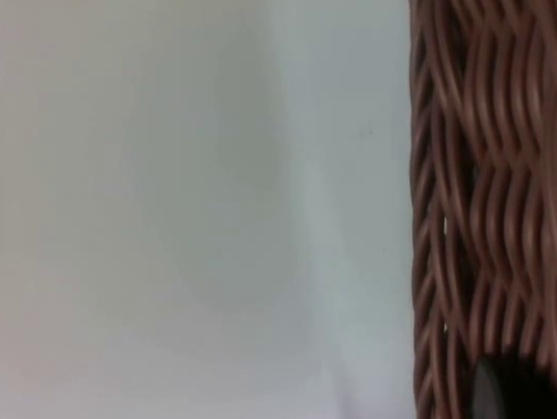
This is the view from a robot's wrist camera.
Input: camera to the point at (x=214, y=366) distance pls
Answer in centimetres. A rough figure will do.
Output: Estimated at 39 centimetres.
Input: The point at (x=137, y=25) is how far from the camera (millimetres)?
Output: That's 388 millimetres.
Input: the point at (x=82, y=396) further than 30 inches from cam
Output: Nope.
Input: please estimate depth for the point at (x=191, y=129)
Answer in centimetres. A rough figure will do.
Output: Looks like 39 centimetres.
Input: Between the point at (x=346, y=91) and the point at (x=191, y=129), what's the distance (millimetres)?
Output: Looks like 113 millimetres.
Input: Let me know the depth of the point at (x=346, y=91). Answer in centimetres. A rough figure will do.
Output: The depth is 44 centimetres.
